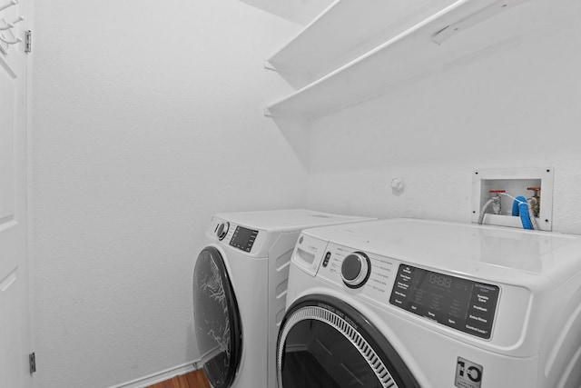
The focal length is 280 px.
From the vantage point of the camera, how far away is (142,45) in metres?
1.59

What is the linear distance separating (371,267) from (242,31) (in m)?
1.82

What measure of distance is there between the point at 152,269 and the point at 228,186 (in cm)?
66

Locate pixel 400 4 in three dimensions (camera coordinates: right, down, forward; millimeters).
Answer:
(541, -926, 1395)

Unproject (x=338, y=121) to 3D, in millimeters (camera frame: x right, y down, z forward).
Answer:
(318, -485, 1900)

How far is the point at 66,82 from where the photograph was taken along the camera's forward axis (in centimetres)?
141

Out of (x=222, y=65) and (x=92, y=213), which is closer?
(x=92, y=213)

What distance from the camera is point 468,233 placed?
917 mm

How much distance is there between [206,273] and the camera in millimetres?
1344

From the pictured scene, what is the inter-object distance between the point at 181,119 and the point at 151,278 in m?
0.95

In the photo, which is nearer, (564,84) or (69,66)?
(564,84)

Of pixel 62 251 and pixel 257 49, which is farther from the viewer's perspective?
pixel 257 49

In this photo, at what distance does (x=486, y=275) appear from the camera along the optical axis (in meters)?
0.49

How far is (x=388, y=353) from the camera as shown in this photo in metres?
0.56

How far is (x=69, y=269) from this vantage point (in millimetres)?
1435

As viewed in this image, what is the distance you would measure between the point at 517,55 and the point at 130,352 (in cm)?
229

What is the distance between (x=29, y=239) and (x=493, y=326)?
1.77 m

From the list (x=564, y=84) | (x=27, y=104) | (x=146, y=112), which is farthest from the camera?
(x=146, y=112)

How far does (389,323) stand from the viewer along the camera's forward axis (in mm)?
583

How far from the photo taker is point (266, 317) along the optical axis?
1.08 m

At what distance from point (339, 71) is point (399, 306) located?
1092mm

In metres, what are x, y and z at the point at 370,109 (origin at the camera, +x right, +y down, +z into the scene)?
(0.47, -0.49, 1.65)

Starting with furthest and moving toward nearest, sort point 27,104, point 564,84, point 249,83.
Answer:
point 249,83, point 27,104, point 564,84
